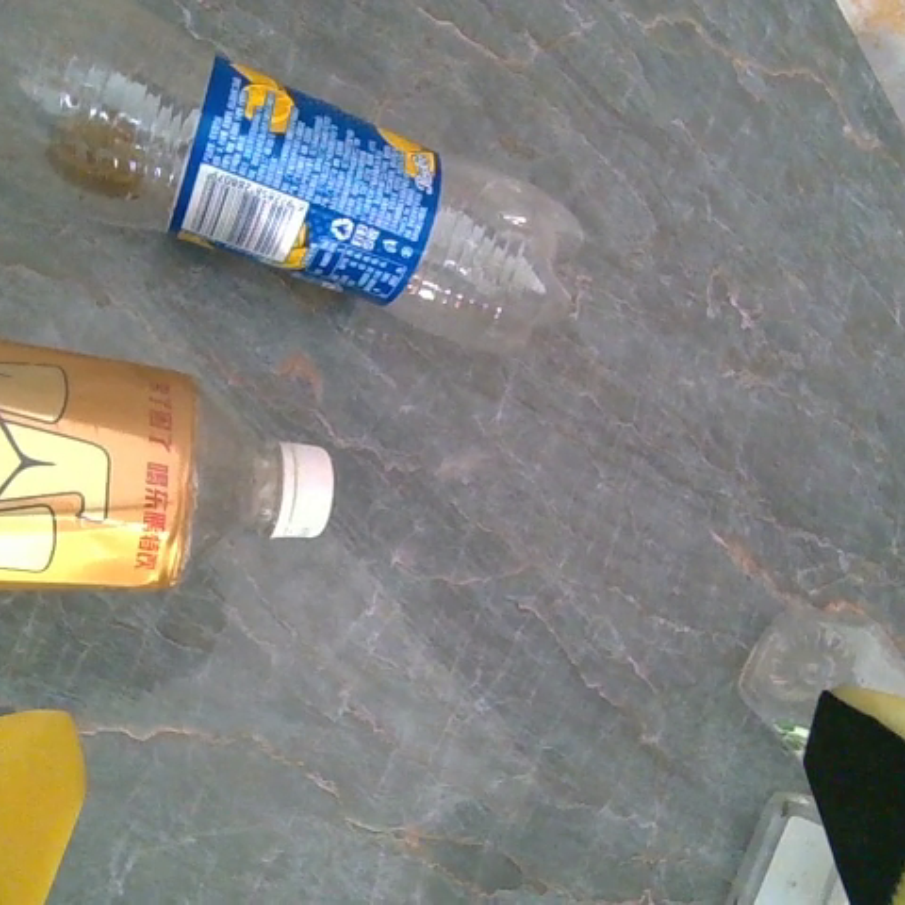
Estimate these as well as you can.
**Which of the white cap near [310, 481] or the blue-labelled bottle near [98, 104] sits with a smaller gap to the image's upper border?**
the blue-labelled bottle

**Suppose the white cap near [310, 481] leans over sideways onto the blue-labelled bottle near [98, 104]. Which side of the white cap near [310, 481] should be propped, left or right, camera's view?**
left

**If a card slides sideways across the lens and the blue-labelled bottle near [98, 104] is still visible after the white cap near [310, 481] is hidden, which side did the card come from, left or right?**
right

